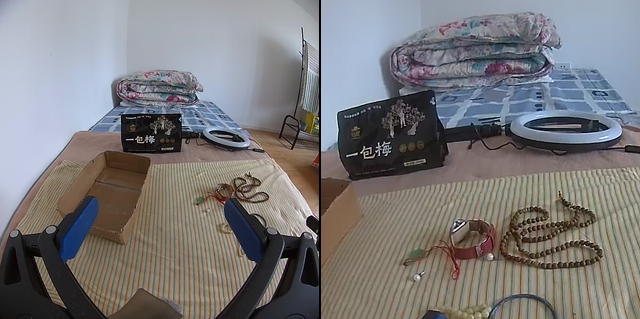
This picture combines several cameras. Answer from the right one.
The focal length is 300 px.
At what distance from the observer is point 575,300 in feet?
0.905

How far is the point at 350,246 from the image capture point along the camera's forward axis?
1.400ft

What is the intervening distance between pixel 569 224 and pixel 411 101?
0.397 meters

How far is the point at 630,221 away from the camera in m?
0.369

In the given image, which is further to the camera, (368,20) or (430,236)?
(368,20)

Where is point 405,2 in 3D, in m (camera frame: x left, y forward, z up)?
(0.462, 1.481, 0.860)

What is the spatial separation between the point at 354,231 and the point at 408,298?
0.641 feet

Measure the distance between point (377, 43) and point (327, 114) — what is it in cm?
46.1

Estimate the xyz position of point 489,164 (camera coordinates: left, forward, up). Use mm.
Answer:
(-18, 598, -9)

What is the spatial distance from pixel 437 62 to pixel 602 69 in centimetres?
95.5

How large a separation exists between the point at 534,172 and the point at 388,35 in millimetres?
1182

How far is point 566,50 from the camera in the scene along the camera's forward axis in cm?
164.1

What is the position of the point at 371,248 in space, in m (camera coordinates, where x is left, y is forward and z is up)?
(0.164, 0.411, -0.118)

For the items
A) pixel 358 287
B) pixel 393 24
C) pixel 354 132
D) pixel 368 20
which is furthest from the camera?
pixel 393 24

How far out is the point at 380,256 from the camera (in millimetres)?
393

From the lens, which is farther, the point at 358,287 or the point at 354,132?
the point at 354,132

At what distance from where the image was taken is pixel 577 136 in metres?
0.573

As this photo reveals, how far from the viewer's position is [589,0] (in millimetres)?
1486

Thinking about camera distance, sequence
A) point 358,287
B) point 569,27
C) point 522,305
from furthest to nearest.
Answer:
point 569,27 → point 358,287 → point 522,305

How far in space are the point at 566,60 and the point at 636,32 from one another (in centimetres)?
45.1

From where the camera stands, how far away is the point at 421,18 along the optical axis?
1.697 m

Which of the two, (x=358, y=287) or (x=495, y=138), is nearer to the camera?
(x=358, y=287)

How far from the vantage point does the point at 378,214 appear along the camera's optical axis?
1.626 ft
